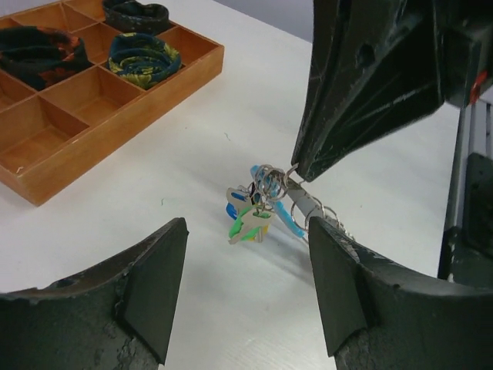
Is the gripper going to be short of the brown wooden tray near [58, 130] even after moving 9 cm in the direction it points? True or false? true
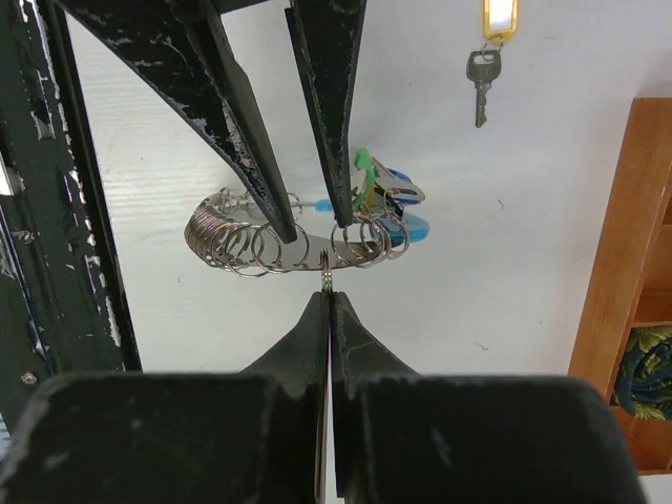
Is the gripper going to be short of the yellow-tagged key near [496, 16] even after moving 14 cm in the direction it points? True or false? true
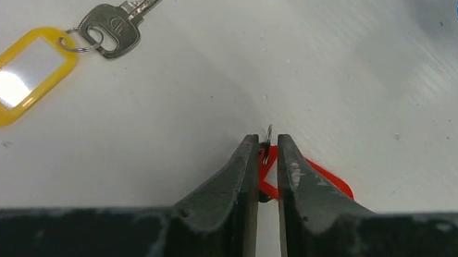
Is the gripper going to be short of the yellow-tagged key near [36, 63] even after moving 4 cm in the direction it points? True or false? false
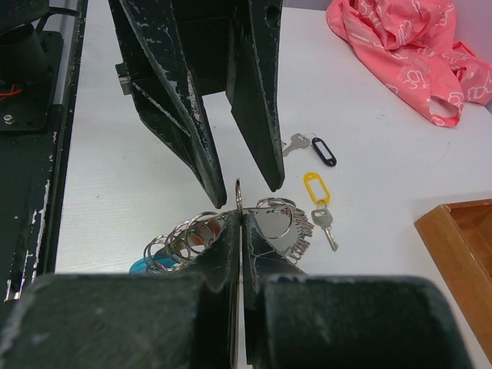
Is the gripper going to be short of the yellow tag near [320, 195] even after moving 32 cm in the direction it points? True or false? false
